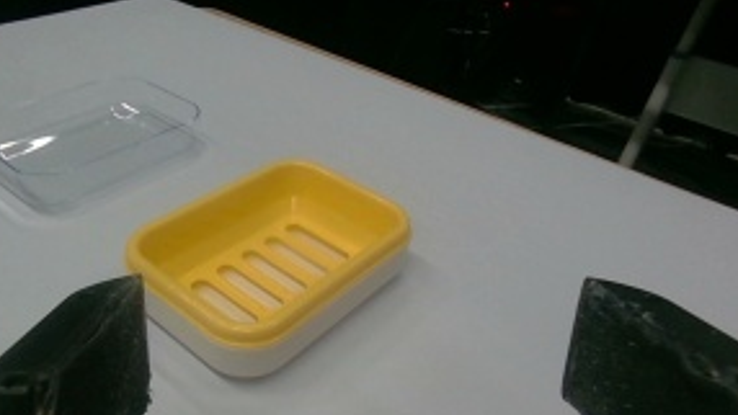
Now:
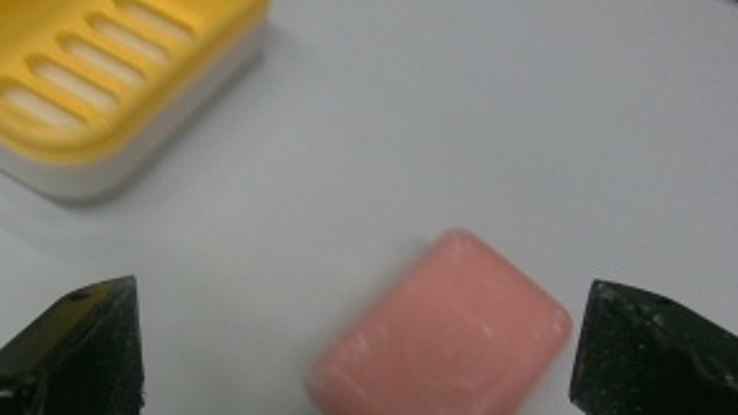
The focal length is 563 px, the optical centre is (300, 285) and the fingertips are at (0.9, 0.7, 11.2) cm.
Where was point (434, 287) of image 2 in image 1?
out of view
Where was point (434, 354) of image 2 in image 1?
out of view
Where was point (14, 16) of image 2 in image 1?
[216, 237]
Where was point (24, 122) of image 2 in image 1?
[212, 313]
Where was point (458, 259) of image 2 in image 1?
out of view
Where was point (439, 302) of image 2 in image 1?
out of view
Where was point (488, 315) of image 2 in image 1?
out of view
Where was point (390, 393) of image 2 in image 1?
out of view
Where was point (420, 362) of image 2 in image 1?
out of view
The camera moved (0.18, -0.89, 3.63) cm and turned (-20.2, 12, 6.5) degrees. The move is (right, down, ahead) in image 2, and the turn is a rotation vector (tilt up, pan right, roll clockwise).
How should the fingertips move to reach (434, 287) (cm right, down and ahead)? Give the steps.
Same point in image 1: out of view, so can't triangulate
Estimated depth ≈ 17.7 cm
Right of the camera = (x − centre x) × depth ÷ focal length = (434 − 300) × 17.7 ÷ 563 = 4.2 cm
Down from the camera = (y − centre y) × depth ÷ focal length = (287 − 285) × 17.7 ÷ 563 = 0.1 cm
Offset = (right, down, depth) − fingertips = (4.2, 0.1, 17.7) − (0.9, 0.7, 11.2) = (3.3, -0.6, 6.5) cm
Between the fingers? no
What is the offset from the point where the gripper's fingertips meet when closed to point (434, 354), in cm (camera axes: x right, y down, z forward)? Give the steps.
Same point in image 1: out of view, so can't triangulate
Estimated depth ≈ 16.4 cm
Right of the camera = (x − centre x) × depth ÷ focal length = (434 − 300) × 16.4 ÷ 563 = 3.9 cm
Down from the camera = (y − centre y) × depth ÷ focal length = (354 − 285) × 16.4 ÷ 563 = 2.0 cm
Offset = (right, down, depth) − fingertips = (3.9, 2.0, 16.4) − (0.9, 0.7, 11.2) = (3.0, 1.3, 5.2) cm
Between the fingers? no
